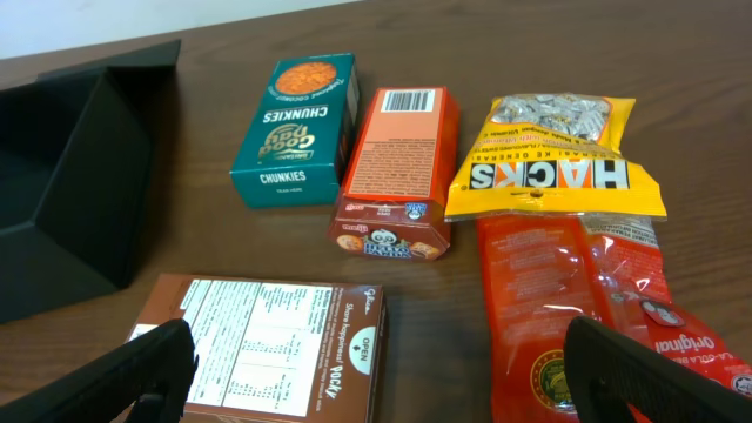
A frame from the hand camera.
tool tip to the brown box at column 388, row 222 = 5.6 in
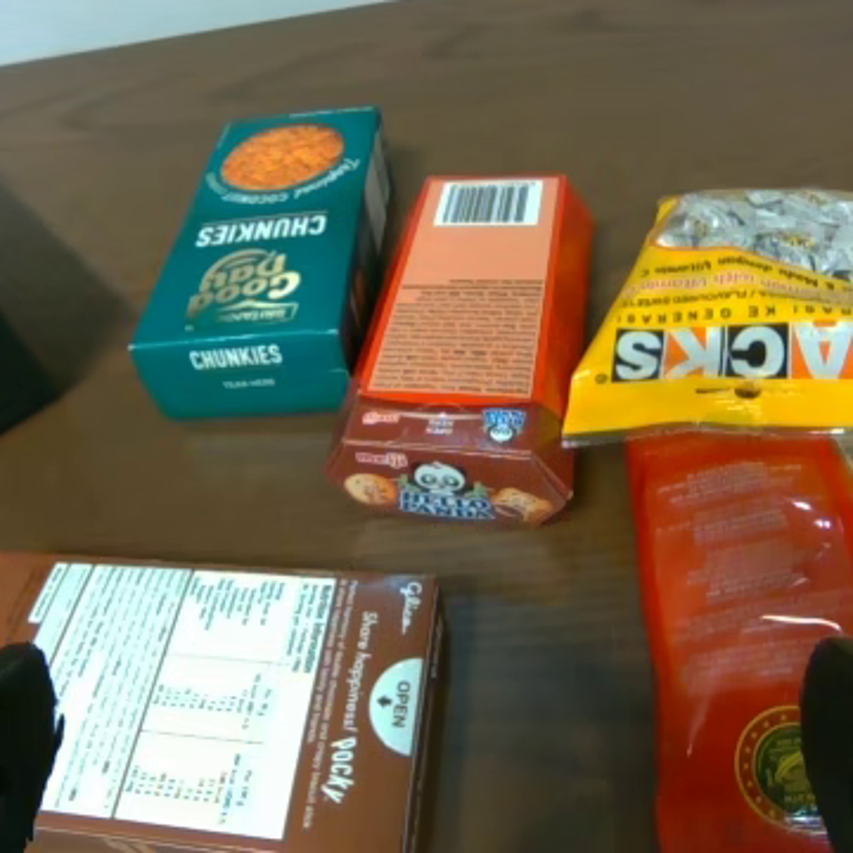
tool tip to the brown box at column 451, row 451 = 5.5 in
